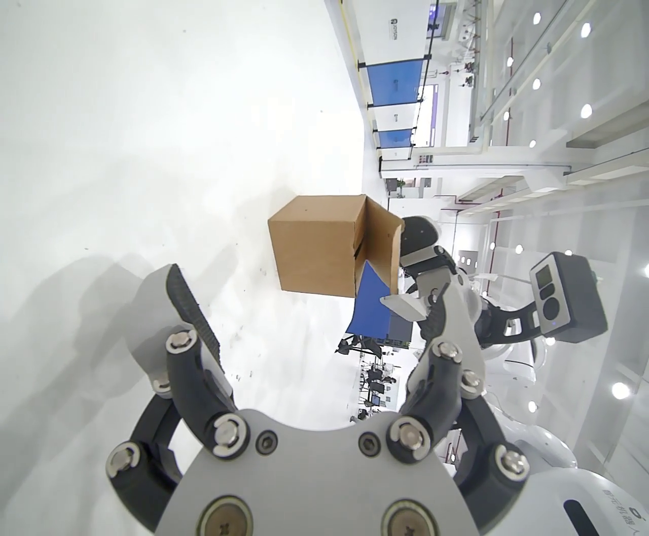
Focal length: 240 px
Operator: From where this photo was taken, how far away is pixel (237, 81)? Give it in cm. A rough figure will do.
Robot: 16 centimetres
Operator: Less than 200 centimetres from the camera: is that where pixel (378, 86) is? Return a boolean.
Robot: false
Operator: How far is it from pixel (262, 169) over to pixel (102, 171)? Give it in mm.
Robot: 132 millimetres
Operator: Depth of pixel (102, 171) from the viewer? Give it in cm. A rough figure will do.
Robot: 9 centimetres
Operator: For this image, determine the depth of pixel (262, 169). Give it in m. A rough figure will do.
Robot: 0.21 metres
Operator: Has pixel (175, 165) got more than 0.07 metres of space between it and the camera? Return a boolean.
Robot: true
